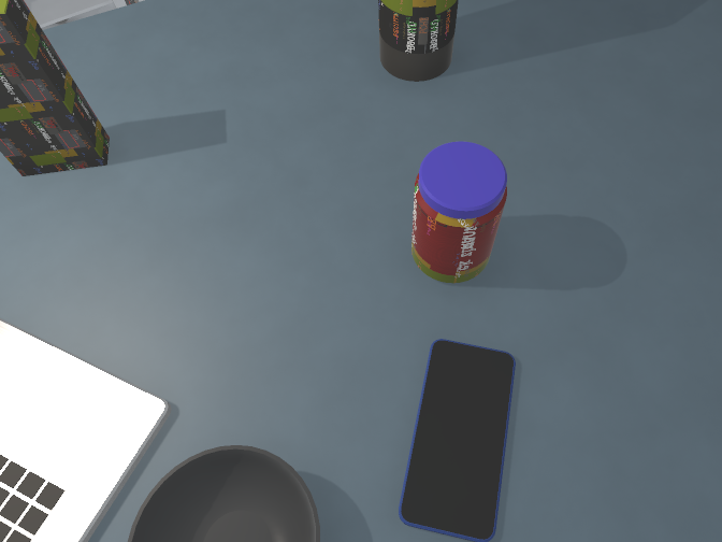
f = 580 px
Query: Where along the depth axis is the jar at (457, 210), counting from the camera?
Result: 442 mm
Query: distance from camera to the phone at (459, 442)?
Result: 465 mm
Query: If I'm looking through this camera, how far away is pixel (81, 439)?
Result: 480 mm
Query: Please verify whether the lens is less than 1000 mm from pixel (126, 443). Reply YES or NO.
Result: YES
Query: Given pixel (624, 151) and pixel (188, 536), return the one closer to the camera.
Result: pixel (188, 536)
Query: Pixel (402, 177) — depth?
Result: 609 mm
